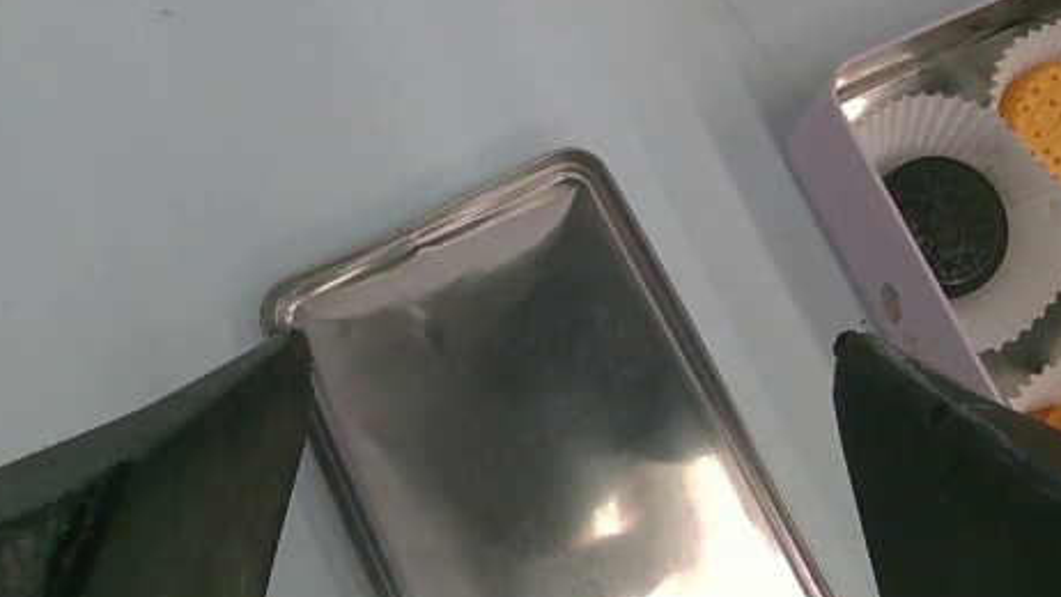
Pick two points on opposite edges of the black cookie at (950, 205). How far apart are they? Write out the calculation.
Actual span: about 4.4 cm
Opposite edges: (924, 157), (990, 278)
Span in pixels = sqrt((990 - 924)^2 + (278 - 157)^2) = 138 px
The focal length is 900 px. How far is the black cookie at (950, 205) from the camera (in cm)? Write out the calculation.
Distance from the camera = focal length * actual span / span in pixels = 900 * 4.4 / 138 = 28.7 cm
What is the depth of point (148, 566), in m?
0.094
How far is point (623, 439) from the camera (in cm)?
28.0
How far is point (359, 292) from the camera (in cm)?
28.6
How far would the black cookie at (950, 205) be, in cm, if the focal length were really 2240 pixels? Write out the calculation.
Distance from the camera = focal length * actual span / span in pixels = 2240 * 4.4 / 138 = 71.4 cm
